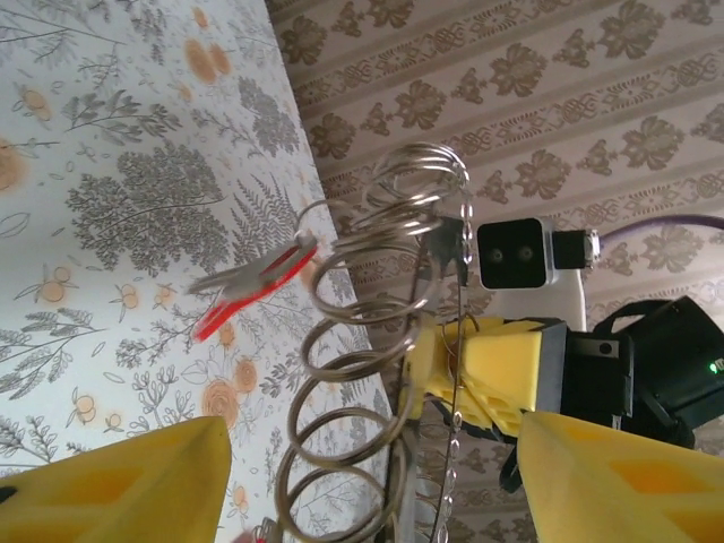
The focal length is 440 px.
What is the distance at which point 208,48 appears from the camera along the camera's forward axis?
16.70 inches

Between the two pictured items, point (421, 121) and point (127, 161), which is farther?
point (421, 121)

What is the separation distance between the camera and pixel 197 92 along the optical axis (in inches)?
15.33

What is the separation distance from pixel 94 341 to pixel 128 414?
46mm

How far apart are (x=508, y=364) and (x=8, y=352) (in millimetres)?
223

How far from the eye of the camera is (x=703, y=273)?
1.913 ft

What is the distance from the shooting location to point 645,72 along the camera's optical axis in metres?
0.547

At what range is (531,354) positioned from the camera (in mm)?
185

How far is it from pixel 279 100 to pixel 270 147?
0.096 metres

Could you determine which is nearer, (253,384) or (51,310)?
(51,310)

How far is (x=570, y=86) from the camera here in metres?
0.569

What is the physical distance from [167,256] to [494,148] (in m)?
0.465

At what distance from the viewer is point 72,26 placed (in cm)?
27.6

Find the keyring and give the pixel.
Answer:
(362, 385)

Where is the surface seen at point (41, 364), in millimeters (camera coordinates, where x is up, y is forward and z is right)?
(-45, 211, -157)

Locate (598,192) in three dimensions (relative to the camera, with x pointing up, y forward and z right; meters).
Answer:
(0.107, 0.590, 0.314)

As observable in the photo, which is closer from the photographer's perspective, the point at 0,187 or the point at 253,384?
the point at 0,187

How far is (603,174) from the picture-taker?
0.584 metres
